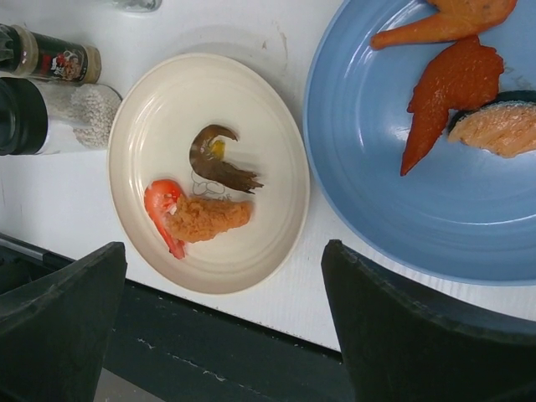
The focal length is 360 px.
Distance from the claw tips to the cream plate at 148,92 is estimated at 211 millimetres.
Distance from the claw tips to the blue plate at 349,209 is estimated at 125 millimetres.
